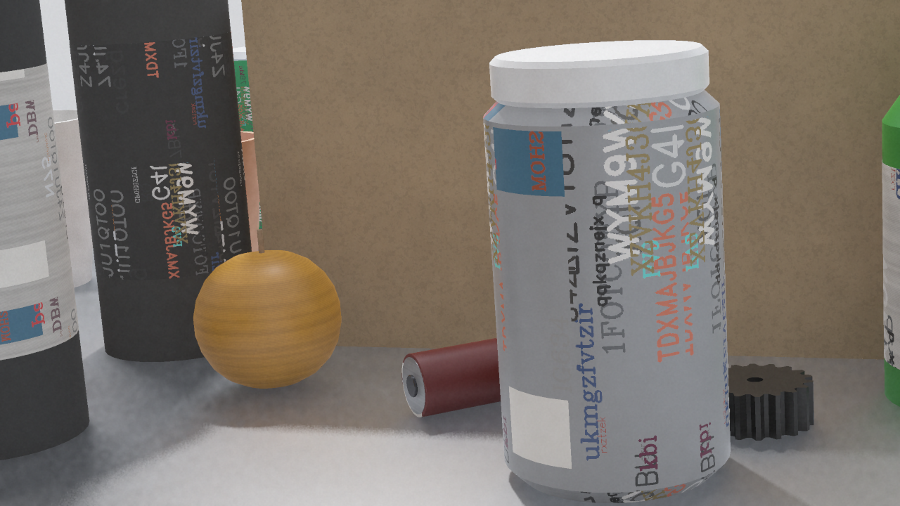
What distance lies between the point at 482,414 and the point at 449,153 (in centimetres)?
13.6

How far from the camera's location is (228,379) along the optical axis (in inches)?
26.94

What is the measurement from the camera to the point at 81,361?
25.61 inches

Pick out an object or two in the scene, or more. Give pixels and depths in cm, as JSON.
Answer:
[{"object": "jar", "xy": [609, 268], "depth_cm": 50.7}]

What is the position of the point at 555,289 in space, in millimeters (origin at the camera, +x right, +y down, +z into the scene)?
(34, 12, 514)

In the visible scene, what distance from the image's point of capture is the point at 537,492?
1.784 ft

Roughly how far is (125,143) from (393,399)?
0.589 feet

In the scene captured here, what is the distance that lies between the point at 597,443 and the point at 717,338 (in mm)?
55

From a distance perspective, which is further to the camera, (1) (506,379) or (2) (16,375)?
(2) (16,375)

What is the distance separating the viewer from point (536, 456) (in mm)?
533

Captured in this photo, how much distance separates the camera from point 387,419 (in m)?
0.64

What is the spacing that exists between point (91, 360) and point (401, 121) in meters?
0.19

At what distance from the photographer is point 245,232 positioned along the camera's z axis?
76.3 cm

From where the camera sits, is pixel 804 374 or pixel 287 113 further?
pixel 287 113

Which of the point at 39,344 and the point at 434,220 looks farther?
the point at 434,220

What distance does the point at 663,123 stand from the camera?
500mm

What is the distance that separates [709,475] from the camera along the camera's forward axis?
1.761 ft

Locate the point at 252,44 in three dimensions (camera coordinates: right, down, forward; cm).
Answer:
(-9.2, -9.7, 73.2)
